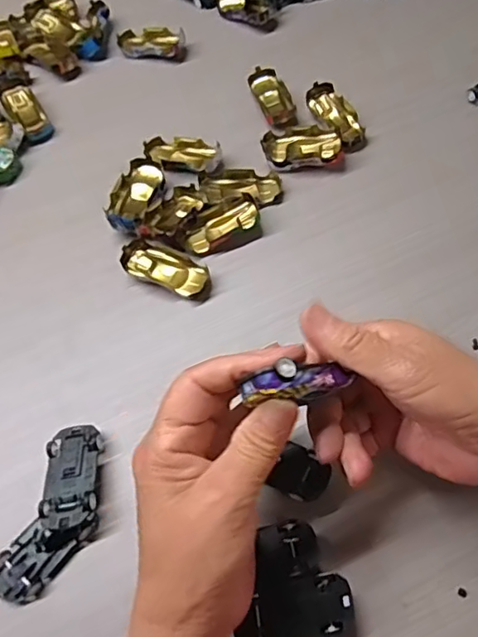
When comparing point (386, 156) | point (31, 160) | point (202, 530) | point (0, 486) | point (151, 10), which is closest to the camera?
point (202, 530)

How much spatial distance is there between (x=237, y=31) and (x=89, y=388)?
0.375 meters

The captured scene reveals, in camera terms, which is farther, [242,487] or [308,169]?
[308,169]

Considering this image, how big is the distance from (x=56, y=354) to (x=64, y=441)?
74mm

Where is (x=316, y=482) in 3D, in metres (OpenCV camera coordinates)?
(0.048, 0.099, 0.320)

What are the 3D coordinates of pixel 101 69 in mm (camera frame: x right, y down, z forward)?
(-120, -229, 560)

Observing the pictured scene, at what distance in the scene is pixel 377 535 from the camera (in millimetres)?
316

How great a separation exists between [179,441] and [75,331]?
0.637ft

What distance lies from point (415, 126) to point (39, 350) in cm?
35.3

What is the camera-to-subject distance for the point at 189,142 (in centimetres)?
48.5

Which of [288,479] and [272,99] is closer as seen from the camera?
[288,479]

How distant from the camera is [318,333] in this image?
0.866 feet

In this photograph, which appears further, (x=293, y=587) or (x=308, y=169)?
(x=308, y=169)

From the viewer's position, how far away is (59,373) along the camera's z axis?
40.7cm

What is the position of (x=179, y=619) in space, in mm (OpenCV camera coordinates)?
(-23, 128, 233)

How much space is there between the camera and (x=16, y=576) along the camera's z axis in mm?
338

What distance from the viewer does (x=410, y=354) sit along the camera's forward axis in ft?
0.830

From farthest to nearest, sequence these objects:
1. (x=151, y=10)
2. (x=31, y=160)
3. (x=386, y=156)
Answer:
(x=151, y=10) → (x=31, y=160) → (x=386, y=156)

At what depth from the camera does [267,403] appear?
25.7cm

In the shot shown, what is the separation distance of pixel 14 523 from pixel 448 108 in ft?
1.518

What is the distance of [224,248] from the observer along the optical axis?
435mm

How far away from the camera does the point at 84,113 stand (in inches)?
20.93

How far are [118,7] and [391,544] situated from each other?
0.569m
